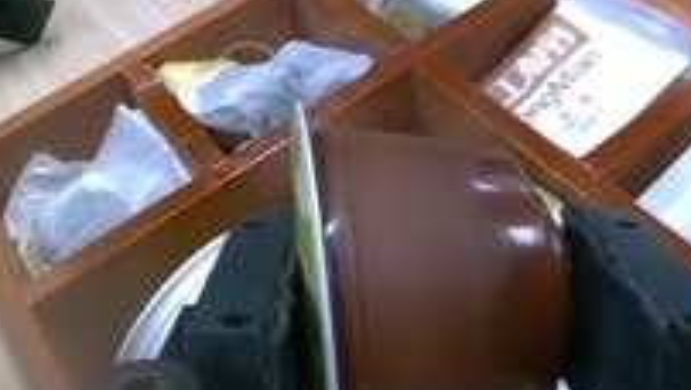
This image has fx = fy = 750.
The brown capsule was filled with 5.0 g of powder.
1. distance camera the surface at (155, 128)
Use centimetres.
21.8
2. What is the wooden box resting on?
It is on a pale, wood-look surface.
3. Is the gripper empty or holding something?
It is holding something between its two black jaws.
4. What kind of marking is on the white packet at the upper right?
It has brown printed lettering on a white background.
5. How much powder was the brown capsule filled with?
5.0 g
6. Compute the depth of the brown capsule cup at (449, 323) in camera coordinates. Use centimetres.
8.4
7. Compare the depth of the surface at (637, 118) and the surface at (118, 73); which is closer to the camera?
surface at (637, 118)
